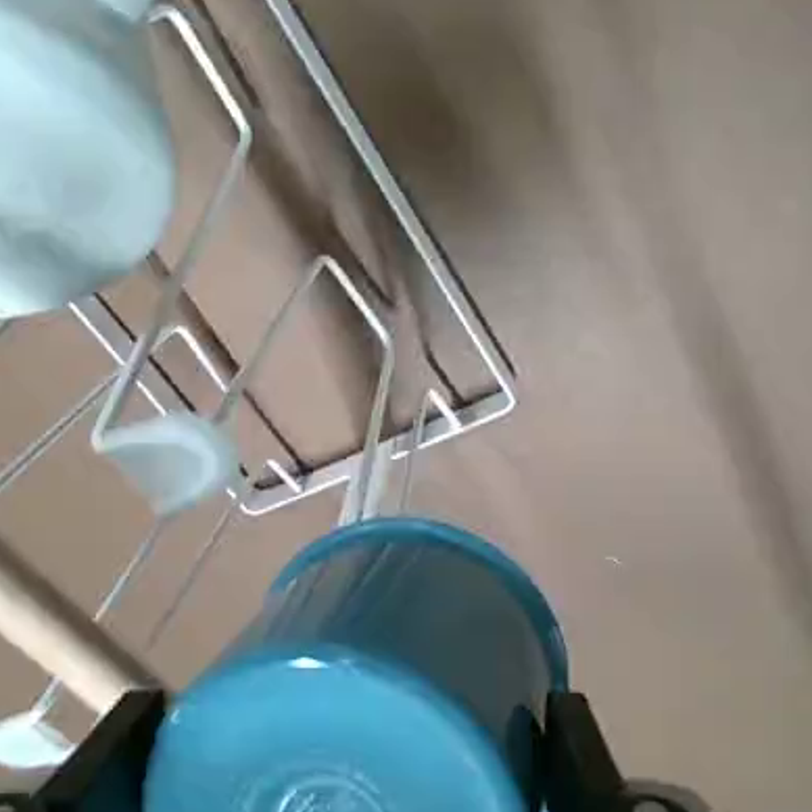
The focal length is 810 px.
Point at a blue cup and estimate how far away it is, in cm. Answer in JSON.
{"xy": [343, 792], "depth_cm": 12.1}
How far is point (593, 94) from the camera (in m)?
0.246
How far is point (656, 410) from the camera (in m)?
0.314
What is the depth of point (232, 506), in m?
0.361
